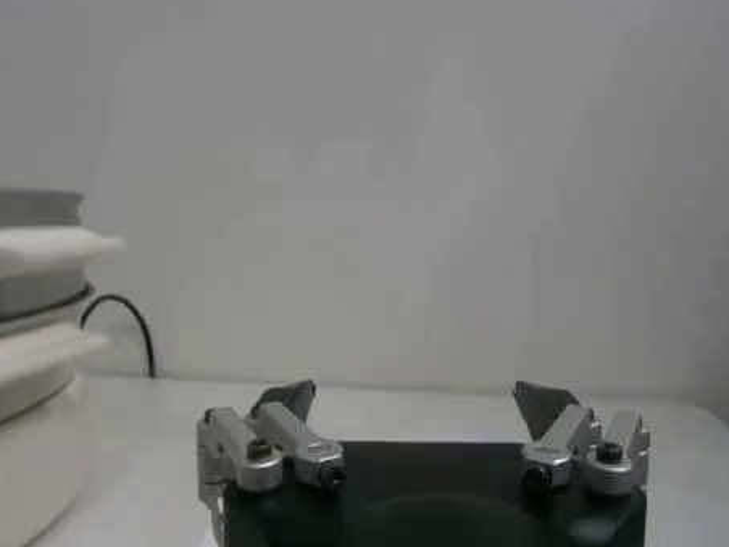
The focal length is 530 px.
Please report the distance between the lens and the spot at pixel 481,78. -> 0.55 metres
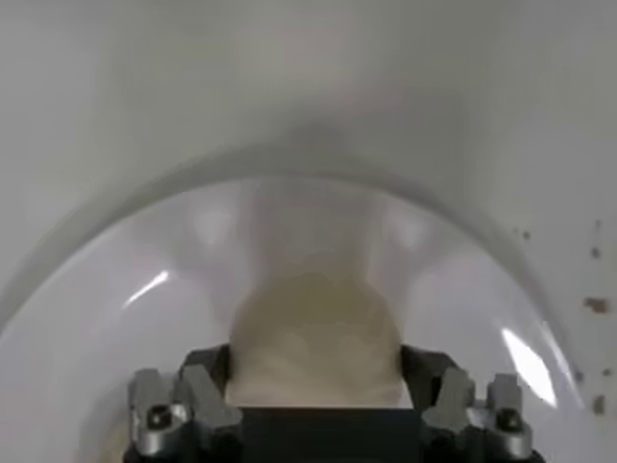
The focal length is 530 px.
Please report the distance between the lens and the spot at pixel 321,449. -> 0.14 metres
